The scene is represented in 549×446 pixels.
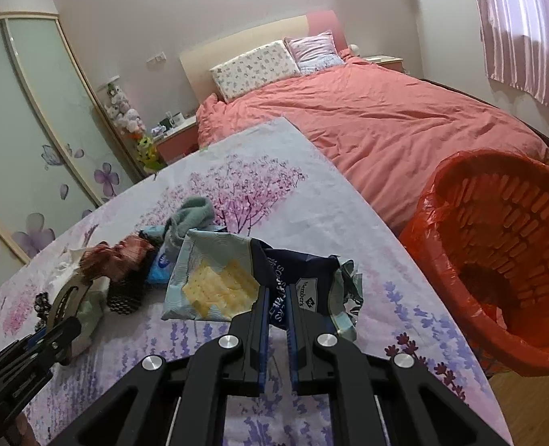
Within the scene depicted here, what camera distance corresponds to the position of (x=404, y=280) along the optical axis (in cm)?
14.8

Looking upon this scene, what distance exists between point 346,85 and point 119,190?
73.25 inches

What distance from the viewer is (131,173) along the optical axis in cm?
201.8

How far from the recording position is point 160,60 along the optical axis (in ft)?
5.35

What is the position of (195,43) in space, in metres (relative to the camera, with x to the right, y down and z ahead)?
(-0.679, -1.545, 1.626)

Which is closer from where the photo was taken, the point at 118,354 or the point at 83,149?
the point at 118,354

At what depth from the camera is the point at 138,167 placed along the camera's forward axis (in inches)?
83.14

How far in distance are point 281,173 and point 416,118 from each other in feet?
2.80

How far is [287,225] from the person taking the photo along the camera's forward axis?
22.1 centimetres

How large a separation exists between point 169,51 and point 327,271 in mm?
2309

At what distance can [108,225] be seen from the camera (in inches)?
14.11

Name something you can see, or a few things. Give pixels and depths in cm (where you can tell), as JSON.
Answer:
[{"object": "crumpled snack wrapper", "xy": [235, 279], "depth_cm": 12.5}, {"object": "bed", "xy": [379, 118], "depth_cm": 87.6}, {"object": "orange bin", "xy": [520, 251]}, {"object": "counter", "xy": [379, 291], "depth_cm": 14.9}]

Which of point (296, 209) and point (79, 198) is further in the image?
point (79, 198)

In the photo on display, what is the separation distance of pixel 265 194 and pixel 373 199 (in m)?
0.39

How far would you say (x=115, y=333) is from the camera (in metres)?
0.19

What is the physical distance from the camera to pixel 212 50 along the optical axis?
5.426 feet

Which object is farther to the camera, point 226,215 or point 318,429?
point 226,215

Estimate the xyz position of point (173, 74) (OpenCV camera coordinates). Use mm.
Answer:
(-882, -1303, 1742)
